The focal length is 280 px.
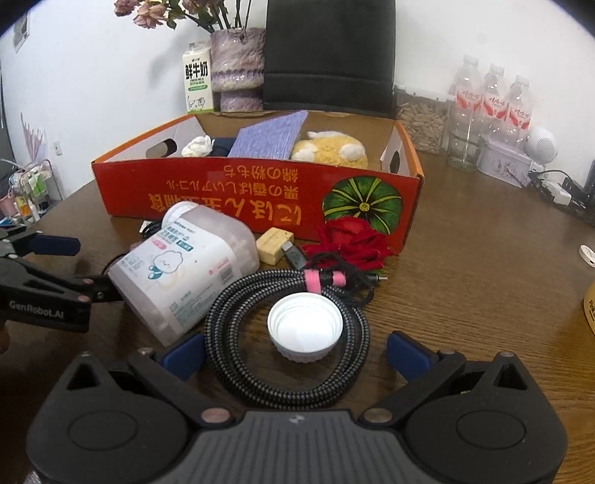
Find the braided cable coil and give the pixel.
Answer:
[255, 386]

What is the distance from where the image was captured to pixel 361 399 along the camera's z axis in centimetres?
13.1

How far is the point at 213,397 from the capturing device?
4.88 inches

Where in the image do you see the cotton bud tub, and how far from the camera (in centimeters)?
(186, 268), 14.3 centimeters

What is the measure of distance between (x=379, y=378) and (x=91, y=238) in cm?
30.7

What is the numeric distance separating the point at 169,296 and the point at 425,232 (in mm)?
227

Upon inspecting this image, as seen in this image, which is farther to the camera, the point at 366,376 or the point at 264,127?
the point at 264,127

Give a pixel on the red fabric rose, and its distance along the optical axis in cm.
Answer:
(349,238), 18.0 cm

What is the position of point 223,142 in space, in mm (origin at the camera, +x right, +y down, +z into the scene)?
(-109, -185, 365)

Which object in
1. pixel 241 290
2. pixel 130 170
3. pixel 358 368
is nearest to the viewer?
pixel 358 368

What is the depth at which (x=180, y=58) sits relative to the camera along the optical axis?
0.567 m

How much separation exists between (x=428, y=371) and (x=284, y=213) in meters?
0.169

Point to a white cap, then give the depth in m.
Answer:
(304, 327), 0.146 m

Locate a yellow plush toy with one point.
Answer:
[330, 149]

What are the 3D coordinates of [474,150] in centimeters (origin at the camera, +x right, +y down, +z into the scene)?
(31.5, -21.1, 38.8)

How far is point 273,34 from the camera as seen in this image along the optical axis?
1.295ft

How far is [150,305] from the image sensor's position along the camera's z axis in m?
0.126

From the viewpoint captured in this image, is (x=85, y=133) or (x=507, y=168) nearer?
(x=507, y=168)

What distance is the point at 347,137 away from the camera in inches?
10.75

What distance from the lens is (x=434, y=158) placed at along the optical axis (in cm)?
43.1

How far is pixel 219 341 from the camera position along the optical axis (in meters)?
0.129

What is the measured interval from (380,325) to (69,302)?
181mm
